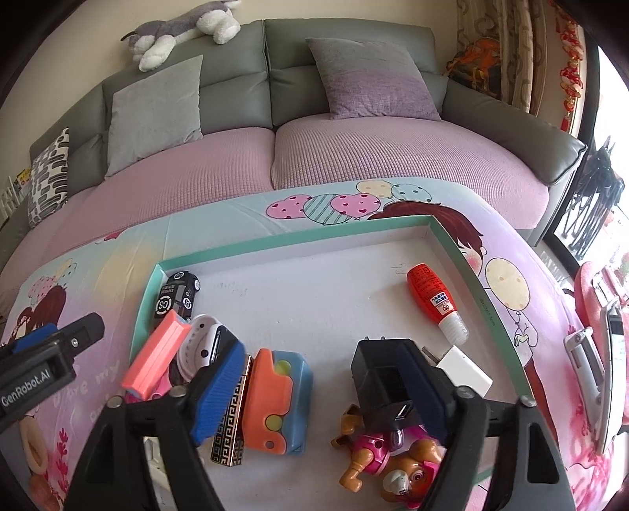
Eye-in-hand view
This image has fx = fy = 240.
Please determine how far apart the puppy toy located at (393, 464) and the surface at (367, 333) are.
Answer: ~4 inches
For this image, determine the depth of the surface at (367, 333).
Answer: ~7 inches
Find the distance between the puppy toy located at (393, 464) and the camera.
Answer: ~4 inches
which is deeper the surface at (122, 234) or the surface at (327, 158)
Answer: the surface at (327, 158)
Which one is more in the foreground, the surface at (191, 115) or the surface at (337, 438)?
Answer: the surface at (337, 438)
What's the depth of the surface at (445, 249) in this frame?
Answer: ~8 inches
